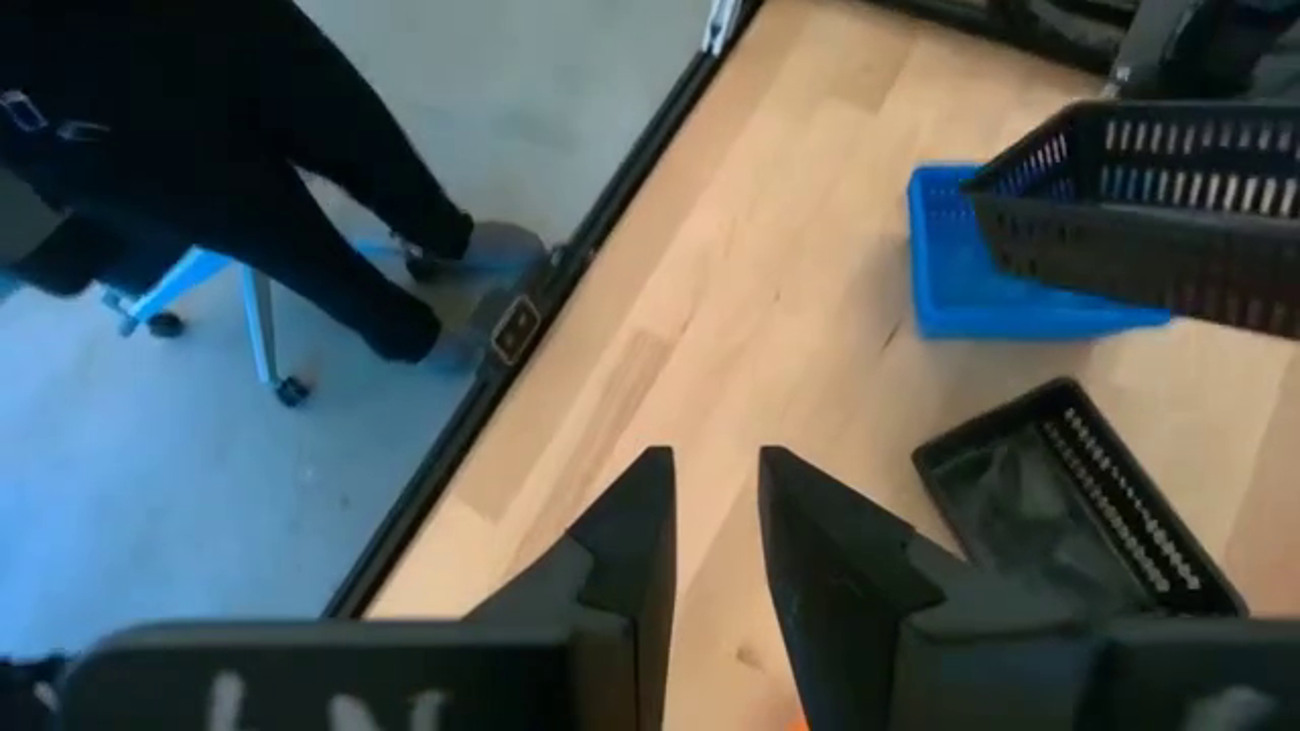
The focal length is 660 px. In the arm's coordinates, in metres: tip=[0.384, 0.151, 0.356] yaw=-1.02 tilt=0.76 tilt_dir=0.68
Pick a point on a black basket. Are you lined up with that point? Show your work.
Black basket: pixel (1138, 193)
Spot straight below the gripper: (725, 599)
Gap right in the picture ~ 0.213 m
Gap up in the picture ~ 0.178 m
Picture right, in the arm's axes = (cos(yaw), sin(yaw)) = (cos(-1.02), sin(-1.02)) = (0.523, -0.852)
Picture up, in the arm's axes = (-sin(yaw), cos(yaw)) = (0.852, 0.523)
Move = gap right * picture right + gap up * picture up = 0.213 * (0.523, -0.852) + 0.178 * (0.852, 0.523) = (0.263, -0.088) m
Target = tip + move = (0.384, 0.151) + (0.263, -0.088) = (0.647, 0.063) m
Distance to move = sqrt(0.263**2 + (-0.088)**2) = 0.277 m
Lined up (within 0.02 m)? 0.277 >= 0.02, so no
